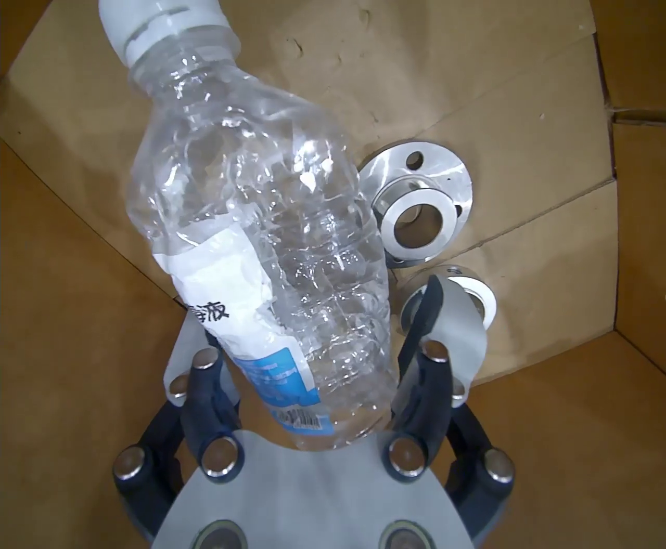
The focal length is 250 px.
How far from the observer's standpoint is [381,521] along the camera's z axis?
0.178 feet

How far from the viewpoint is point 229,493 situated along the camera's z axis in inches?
2.27

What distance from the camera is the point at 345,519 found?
0.055 metres

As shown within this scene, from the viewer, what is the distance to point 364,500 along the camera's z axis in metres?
0.057

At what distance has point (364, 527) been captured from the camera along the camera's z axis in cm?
5.4

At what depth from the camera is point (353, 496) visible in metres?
0.057
